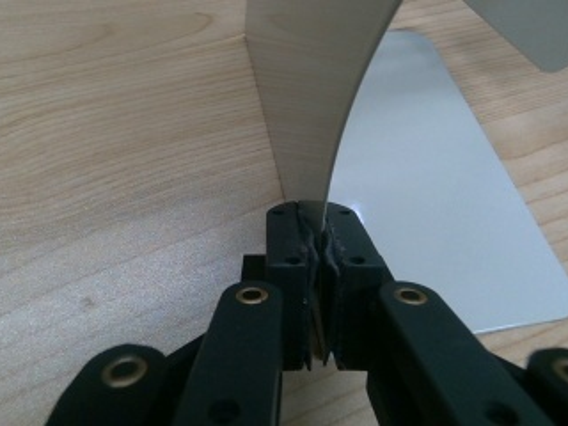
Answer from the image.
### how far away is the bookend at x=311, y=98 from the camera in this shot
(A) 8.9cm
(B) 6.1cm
(A) 8.9cm

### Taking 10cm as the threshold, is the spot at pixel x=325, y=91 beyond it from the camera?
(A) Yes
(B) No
(B) No

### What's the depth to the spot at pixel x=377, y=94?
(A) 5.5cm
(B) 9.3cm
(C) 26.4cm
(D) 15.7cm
(D) 15.7cm

